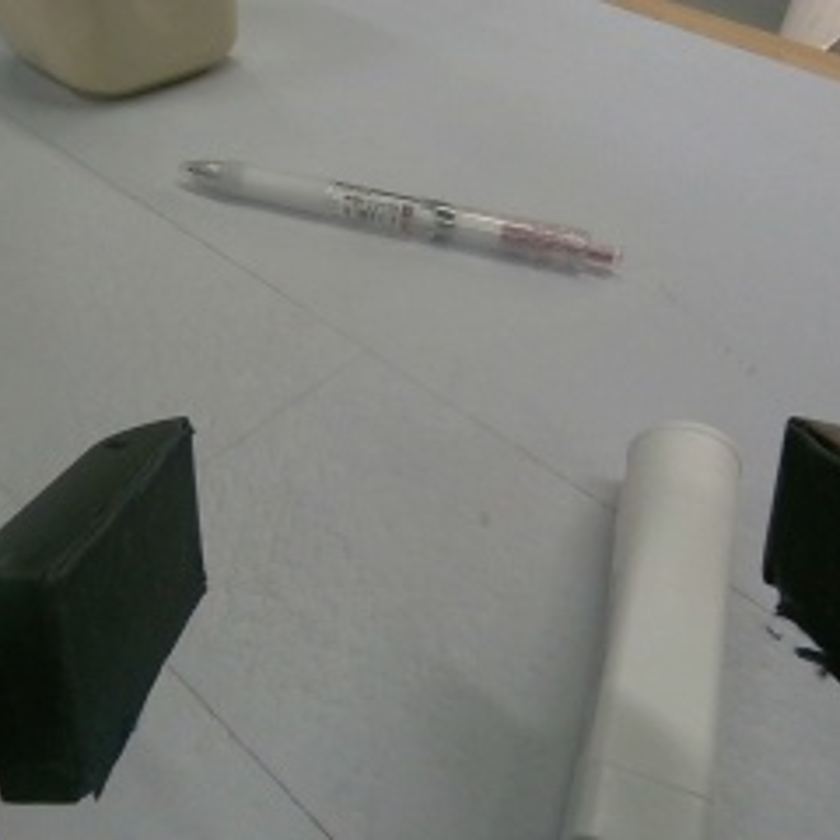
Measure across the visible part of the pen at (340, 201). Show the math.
Physical size ≈ 14.8 cm
Endpoints: (182, 171), (618, 256)
Apparent size = sqrt((618 - 182)^2 + (256 - 171)^2) = 444 px
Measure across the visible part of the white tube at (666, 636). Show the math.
Physical size ≈ 1.9 cm
Endpoints: (610, 628), (717, 644)
Apparent size = sqrt((717 - 610)^2 + (644 - 628)^2) = 108 px
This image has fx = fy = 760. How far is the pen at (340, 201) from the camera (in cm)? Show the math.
Depth = focal length * physical size / apparent size = 760 * 14.8 / 444 = 25.3 cm
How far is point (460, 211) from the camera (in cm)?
24.6
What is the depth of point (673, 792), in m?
0.116
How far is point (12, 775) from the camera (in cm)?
6.8
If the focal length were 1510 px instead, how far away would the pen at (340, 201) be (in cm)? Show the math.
Depth = focal length * physical size / apparent size = 1510 * 14.8 / 444 = 50.3 cm
